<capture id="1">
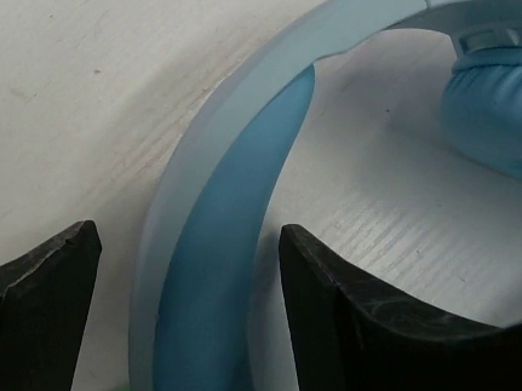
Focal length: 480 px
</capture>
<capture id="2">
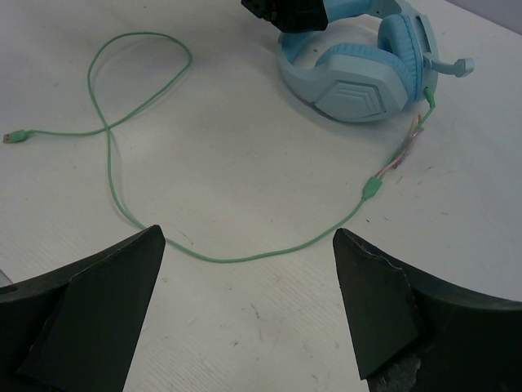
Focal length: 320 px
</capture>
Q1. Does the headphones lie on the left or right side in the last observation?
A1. Right.

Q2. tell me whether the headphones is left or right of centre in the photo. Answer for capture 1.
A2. Right.

